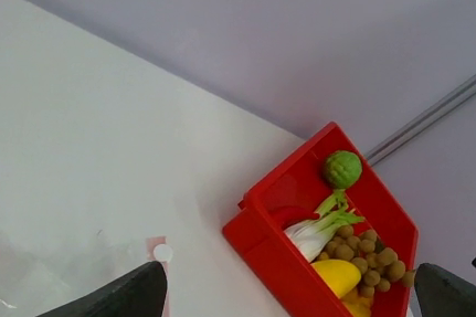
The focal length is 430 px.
The estimated distance from the red chili pepper seen at x=288, y=215 to the green round fruit seen at x=342, y=169 is 8 in.
The real width of the green round fruit is roughly 3 in.
The distance between the lens and the green round fruit is 32 in.
